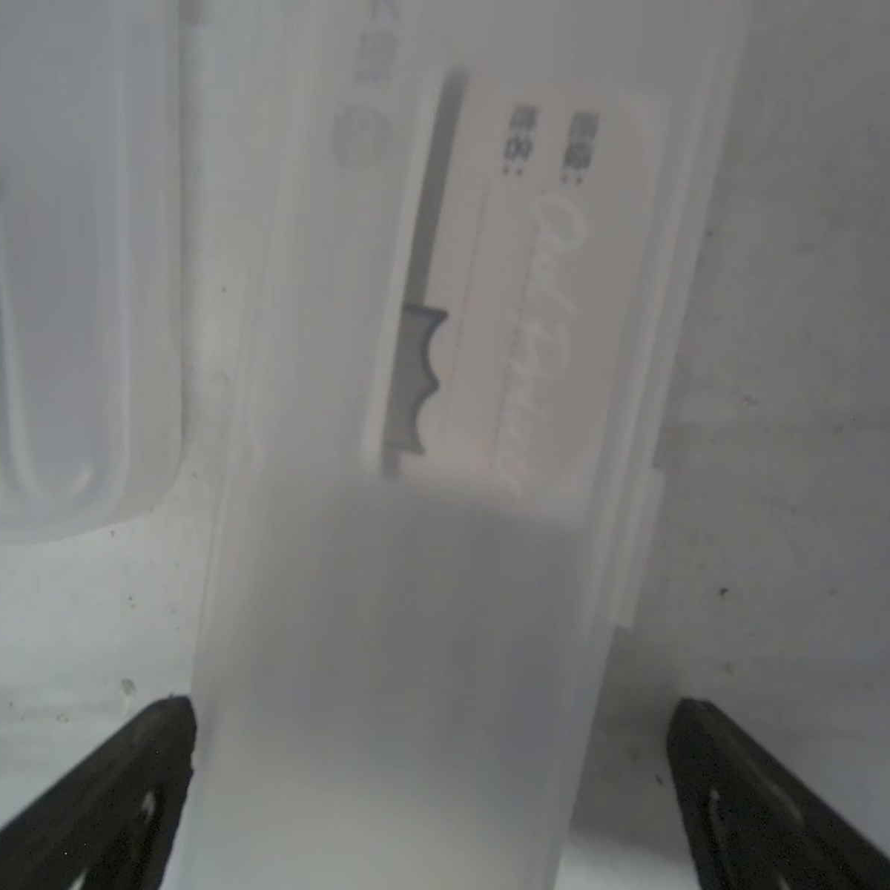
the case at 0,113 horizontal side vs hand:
left
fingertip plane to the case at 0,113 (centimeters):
5.9
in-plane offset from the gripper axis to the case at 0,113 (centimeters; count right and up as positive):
(-9.3, 9.9)
